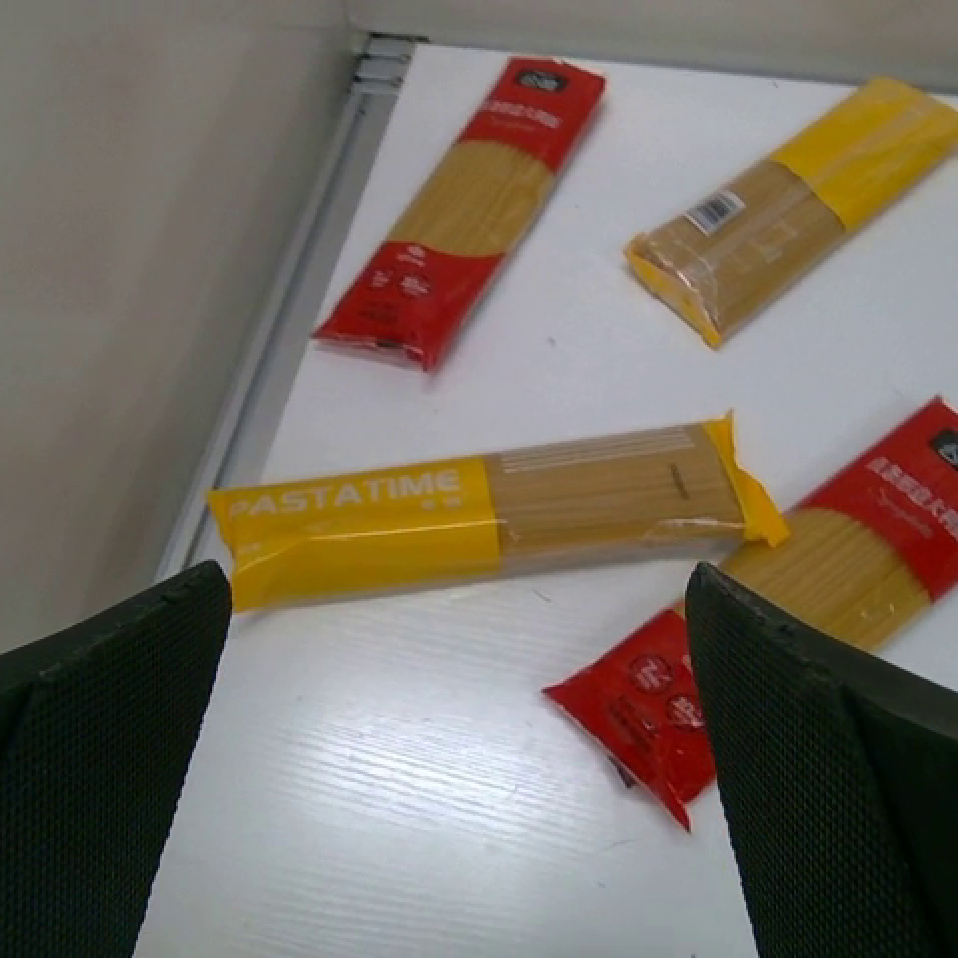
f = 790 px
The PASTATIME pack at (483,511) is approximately 2.8 in in width.
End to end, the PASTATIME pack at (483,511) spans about 11.3 in.
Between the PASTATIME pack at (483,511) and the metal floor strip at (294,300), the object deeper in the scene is the metal floor strip.
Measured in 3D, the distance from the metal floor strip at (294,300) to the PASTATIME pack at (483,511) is 9.7 in.
